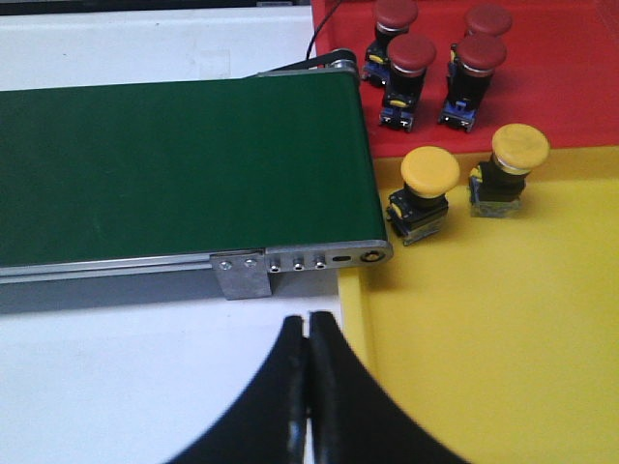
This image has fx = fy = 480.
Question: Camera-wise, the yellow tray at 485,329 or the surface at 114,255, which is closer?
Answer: The surface at 114,255.

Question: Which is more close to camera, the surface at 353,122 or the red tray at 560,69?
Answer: The surface at 353,122.

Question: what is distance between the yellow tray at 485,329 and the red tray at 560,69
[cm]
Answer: About 28.8 centimeters.

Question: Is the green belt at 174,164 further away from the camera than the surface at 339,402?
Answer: Yes.

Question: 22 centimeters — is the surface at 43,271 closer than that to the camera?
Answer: No.

